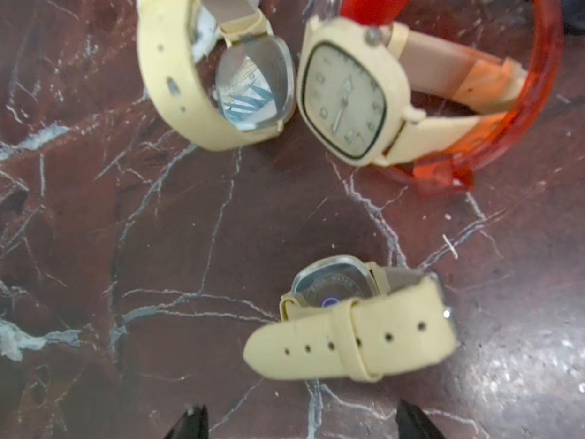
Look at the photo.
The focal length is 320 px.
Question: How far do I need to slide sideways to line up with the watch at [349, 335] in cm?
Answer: Right 1.0 cm

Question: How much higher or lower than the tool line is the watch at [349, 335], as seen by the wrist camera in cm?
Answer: Up 4.0 cm

